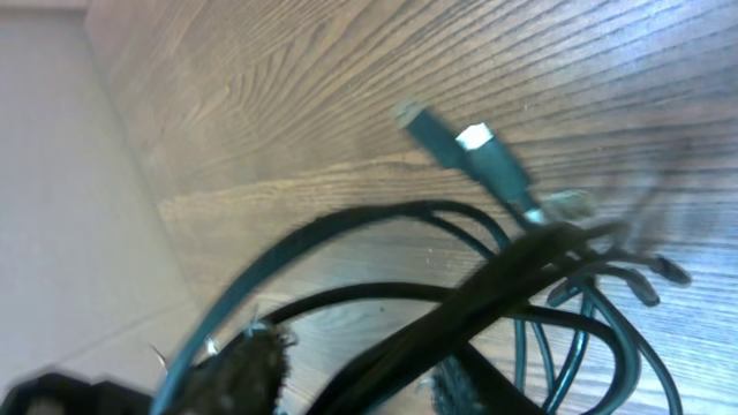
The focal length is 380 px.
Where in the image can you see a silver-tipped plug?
(462, 143)

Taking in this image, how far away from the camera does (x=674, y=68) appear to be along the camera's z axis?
17.3 centimetres

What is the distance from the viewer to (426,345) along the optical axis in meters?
0.08

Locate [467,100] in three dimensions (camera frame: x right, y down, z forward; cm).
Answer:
(6.7, -6.9, 24.8)

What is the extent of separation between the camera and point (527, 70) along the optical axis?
21.7 centimetres

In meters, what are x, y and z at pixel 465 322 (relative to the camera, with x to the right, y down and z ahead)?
(0.022, 0.026, 0.082)

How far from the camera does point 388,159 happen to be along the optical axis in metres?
0.31

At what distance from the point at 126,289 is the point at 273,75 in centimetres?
64.6

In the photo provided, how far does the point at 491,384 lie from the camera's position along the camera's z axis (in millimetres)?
64

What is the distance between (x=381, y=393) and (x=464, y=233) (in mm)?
224

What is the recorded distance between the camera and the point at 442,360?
0.266 feet

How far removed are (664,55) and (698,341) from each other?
0.506 ft

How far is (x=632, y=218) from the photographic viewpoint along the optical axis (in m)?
0.21

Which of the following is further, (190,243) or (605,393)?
(190,243)

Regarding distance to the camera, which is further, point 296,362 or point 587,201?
point 296,362

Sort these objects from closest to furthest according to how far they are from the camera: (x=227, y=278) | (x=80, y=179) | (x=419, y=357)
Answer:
(x=419, y=357) → (x=227, y=278) → (x=80, y=179)

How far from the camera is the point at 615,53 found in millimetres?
186

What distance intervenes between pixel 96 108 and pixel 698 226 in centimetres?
93.5
